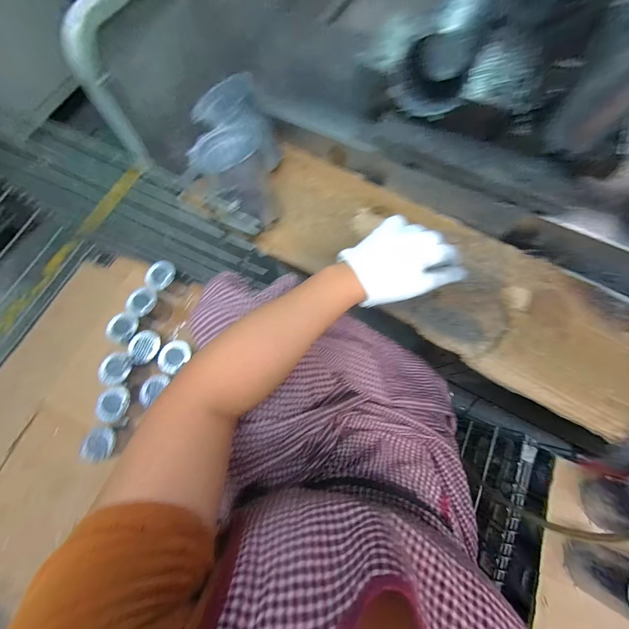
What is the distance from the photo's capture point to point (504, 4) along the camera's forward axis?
2.463 feet

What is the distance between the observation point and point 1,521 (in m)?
1.02

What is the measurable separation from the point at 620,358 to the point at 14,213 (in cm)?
196.2

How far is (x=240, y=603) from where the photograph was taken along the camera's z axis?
0.611 ft

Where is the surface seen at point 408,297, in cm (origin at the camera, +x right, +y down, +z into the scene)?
(10.7, -2.0, 32.3)

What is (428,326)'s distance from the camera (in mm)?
422

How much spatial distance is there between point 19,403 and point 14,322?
1.095ft

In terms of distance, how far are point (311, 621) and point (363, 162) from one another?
0.55 meters

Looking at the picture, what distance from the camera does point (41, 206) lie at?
3.360ft

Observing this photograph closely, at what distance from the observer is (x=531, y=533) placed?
0.56m

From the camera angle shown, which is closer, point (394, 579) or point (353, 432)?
point (394, 579)

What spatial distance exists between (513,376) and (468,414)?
2.770ft

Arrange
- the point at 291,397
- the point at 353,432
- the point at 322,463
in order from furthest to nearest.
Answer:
the point at 353,432
the point at 322,463
the point at 291,397

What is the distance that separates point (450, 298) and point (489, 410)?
0.86 m

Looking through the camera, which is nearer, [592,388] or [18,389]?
[592,388]

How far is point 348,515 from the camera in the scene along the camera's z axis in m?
0.24

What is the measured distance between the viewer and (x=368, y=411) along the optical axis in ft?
1.55

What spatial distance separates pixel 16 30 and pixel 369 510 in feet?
7.12

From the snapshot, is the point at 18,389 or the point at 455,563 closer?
the point at 455,563

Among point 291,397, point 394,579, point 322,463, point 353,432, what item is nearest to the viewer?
point 394,579

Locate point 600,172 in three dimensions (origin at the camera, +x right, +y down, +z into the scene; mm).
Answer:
(378, -188, 375)

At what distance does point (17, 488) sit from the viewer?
1.06 m

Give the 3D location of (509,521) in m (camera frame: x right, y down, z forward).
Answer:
(0.417, 0.441, 0.606)
